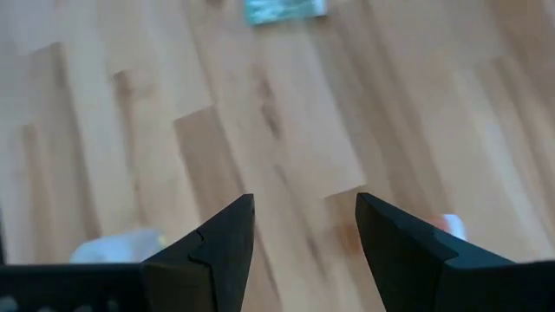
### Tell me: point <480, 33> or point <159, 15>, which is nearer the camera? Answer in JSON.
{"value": "point <480, 33>"}

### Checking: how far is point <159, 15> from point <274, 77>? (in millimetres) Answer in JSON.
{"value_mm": 125}

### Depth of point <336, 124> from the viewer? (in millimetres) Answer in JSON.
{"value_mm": 217}

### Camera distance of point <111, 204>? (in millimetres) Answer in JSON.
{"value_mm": 238}

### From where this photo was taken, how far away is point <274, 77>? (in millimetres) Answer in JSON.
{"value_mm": 229}

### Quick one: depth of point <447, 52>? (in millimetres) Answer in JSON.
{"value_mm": 210}

